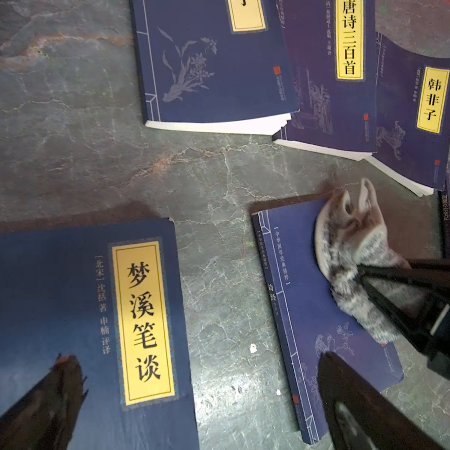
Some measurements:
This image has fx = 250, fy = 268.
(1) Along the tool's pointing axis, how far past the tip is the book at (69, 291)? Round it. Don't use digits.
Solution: Six centimetres.
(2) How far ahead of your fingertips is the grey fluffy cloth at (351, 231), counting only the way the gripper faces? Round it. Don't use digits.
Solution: Fourteen centimetres.
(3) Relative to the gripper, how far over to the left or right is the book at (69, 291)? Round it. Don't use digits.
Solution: Eight centimetres to the left.
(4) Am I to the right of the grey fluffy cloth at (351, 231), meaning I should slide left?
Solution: Nope.
